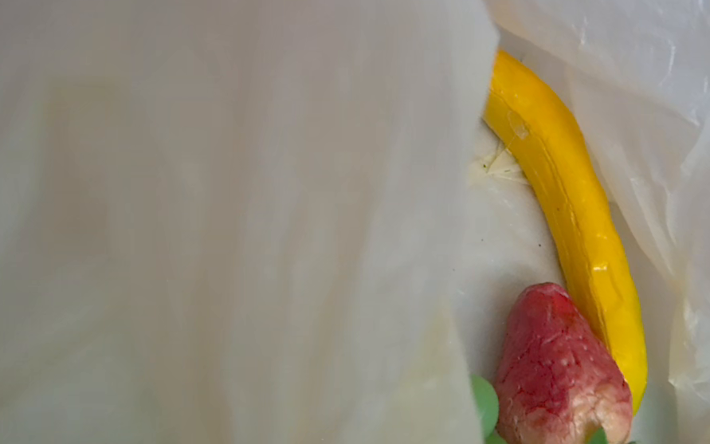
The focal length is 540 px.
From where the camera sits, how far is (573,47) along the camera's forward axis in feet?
0.571

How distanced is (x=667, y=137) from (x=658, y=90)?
2.1 cm

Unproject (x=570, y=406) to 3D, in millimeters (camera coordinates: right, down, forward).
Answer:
(73, 59, 173)

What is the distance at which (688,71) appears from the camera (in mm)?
161

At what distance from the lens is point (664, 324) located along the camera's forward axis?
0.711ft

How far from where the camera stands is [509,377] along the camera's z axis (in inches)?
7.63

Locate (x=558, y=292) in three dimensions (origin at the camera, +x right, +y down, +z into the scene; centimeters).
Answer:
(8.5, 2.7, 21.1)

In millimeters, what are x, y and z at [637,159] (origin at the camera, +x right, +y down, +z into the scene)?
(113, -24, 196)

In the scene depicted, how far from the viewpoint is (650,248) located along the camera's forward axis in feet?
0.672

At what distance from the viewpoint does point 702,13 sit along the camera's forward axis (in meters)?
0.151

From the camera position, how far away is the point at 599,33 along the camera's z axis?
0.165m

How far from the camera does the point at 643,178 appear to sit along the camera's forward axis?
0.646 ft

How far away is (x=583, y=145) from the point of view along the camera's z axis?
0.738 feet
